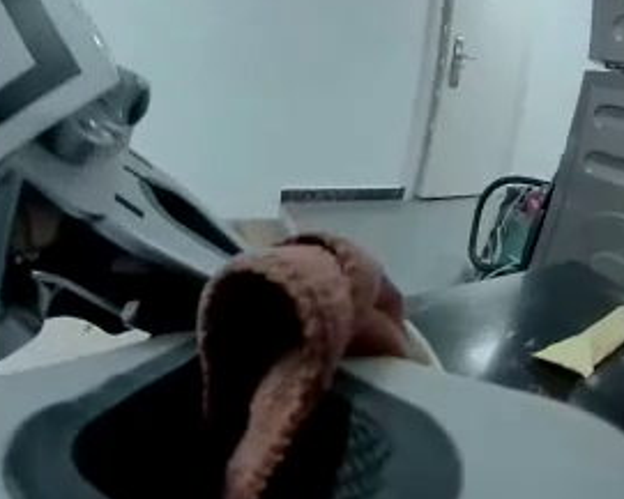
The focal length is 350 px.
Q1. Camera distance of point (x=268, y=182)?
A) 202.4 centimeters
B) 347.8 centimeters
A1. A

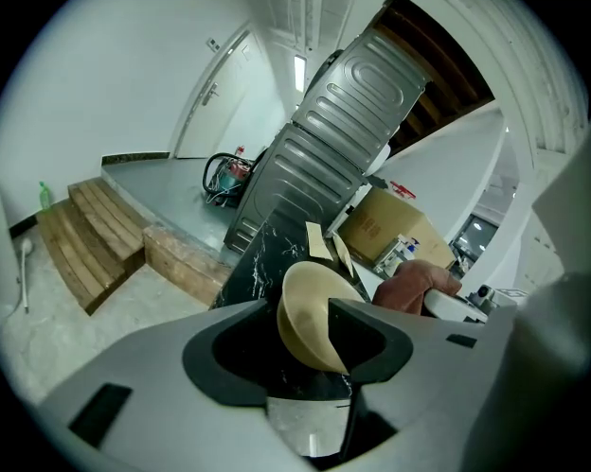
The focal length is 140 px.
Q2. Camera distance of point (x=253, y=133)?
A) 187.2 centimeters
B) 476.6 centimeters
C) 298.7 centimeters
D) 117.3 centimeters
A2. C

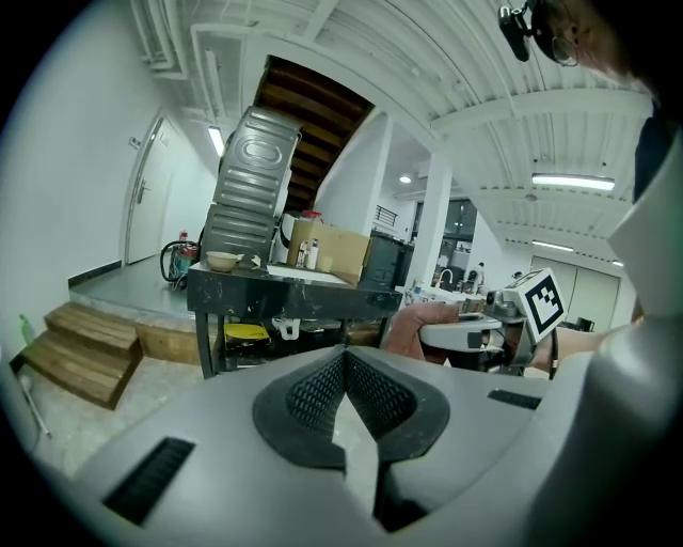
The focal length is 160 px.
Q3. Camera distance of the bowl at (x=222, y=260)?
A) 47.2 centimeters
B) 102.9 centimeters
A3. A

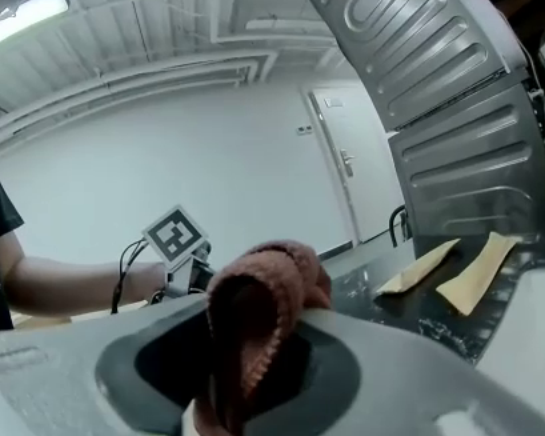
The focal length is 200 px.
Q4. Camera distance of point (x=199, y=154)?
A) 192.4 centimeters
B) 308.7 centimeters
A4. A

